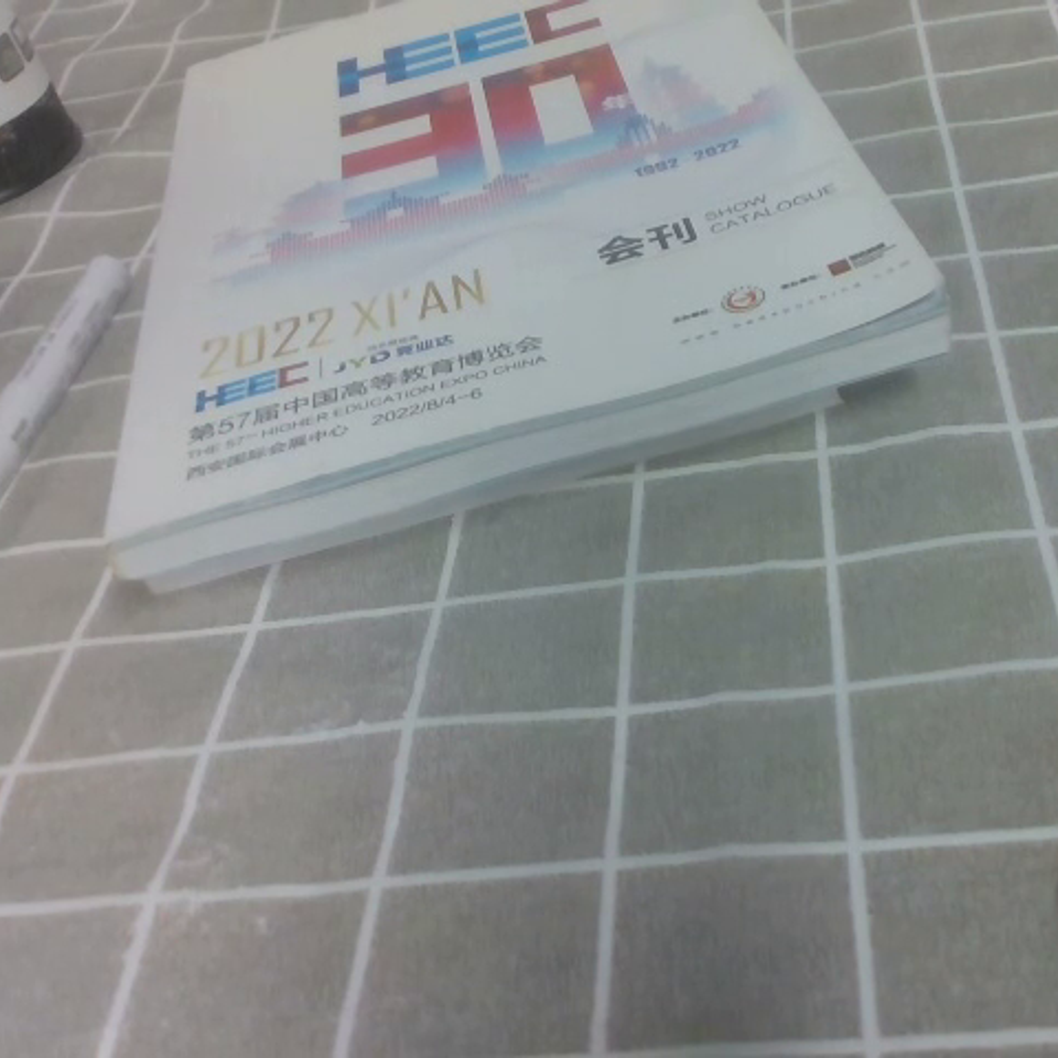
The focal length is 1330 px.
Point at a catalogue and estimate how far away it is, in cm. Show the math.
Position in the image: (512, 243)
Opposite edges: (138, 339), (847, 139)
Apparent size = √((847 − 138)² + (339 − 139)²) = 737 px
Real size ≈ 20.6 cm
Distance from the camera = focal length × real size ÷ apparent size = 1330 × 20.6 ÷ 737 = 37.2 cm
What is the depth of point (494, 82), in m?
0.441
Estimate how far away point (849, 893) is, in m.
0.237
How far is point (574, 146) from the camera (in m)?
0.402
